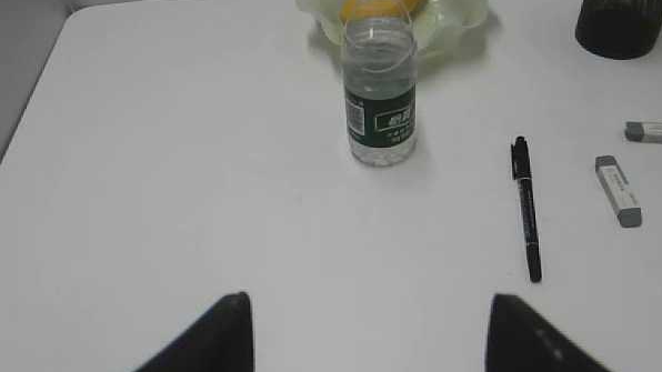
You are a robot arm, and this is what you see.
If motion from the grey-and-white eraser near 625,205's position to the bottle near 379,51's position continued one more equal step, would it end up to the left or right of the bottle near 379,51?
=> left
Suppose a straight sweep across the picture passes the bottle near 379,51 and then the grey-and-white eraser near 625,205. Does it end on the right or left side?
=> right
